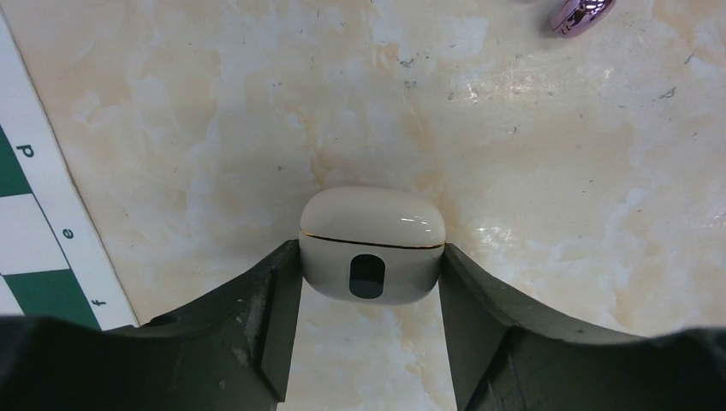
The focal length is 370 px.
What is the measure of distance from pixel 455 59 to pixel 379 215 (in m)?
0.059

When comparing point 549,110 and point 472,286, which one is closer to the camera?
point 472,286

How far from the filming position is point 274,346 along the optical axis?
0.340 ft

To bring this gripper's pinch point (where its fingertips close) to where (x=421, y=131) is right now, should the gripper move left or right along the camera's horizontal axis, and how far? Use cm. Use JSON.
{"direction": "right", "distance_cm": 1.9}

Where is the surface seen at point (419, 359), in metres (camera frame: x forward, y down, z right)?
(0.173, 0.072, 0.024)

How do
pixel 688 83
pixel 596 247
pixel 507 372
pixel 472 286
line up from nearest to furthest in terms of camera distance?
pixel 507 372 → pixel 472 286 → pixel 688 83 → pixel 596 247

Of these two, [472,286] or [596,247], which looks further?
[596,247]

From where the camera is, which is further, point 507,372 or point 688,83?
point 688,83

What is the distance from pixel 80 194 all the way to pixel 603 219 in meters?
0.214

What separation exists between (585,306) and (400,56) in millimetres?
128

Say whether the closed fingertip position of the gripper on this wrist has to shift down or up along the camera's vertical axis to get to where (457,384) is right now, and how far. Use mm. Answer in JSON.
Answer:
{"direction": "down", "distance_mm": 35}

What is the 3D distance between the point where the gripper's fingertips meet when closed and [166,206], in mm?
87

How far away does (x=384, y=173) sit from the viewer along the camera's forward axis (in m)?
0.142

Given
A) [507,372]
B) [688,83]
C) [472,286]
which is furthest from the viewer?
[688,83]

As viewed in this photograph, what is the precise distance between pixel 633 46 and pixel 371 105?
8.8 centimetres

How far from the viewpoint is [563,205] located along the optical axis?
0.462 ft

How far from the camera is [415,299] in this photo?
137mm

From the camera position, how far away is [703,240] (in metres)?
0.141

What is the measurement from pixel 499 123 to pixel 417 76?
3.4cm

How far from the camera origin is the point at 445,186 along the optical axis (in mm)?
142

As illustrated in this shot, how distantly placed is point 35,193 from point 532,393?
197 mm

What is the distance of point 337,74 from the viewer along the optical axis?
13.0cm

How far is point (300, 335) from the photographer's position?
0.570 feet

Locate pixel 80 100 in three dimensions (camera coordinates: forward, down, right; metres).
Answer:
(0.141, -0.040, -0.111)

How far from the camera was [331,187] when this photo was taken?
146 millimetres

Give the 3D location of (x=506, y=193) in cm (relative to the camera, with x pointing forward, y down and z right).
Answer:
(14.1, -0.4, 5.2)

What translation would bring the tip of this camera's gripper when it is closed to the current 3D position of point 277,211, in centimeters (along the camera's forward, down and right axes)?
(0.2, -1.7, -3.7)
